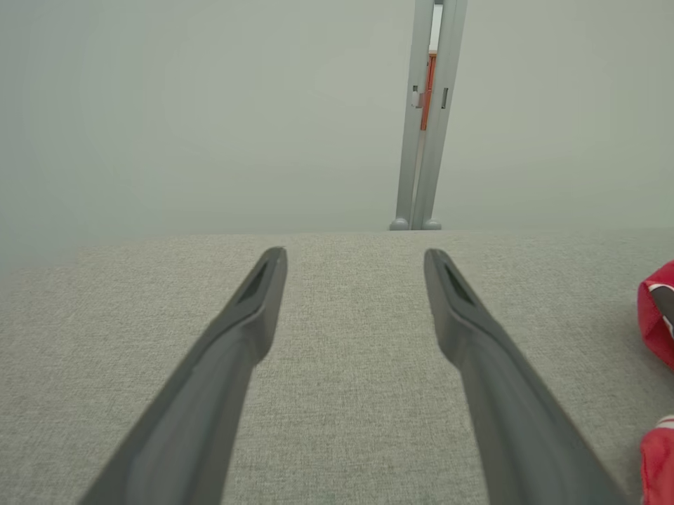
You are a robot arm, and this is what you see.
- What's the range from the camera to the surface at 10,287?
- It's about 32.6 centimetres away.
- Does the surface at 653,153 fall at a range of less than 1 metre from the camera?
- Yes.
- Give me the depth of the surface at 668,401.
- About 20.7 centimetres from the camera.
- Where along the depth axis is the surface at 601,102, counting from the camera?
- Looks like 60.2 centimetres.
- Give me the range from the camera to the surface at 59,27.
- Looks like 51.6 centimetres.
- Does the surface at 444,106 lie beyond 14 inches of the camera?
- Yes.
